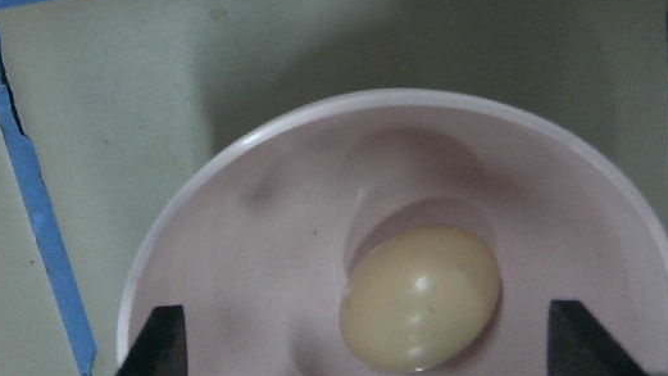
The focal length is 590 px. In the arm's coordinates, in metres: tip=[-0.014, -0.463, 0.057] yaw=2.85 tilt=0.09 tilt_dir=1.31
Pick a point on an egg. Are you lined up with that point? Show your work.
Egg: pixel (422, 295)
Going straight down, the gripper lands at: (350, 227)
Error right in the picture ~ 0.021 m
Error up in the picture ~ -0.010 m
Picture right, in the arm's axes = (cos(yaw), sin(yaw)) = (cos(2.85), sin(2.85)) = (-0.958, 0.287)
Picture up, in the arm's axes = (-sin(yaw), cos(yaw)) = (-0.287, -0.958)
Move = error right * picture right + error up * picture up = 0.021 * (-0.958, 0.287) + (-0.010) * (-0.287, -0.958) = (-0.017, 0.016) m
Goal = tip + move = (-0.014, -0.463) + (-0.017, 0.016) = (-0.031, -0.447) m
Length of the move = sqrt((-0.017)**2 + 0.016**2) = 0.023 m
Lined up (within 0.02 m)? 0.023 >= 0.02, so no
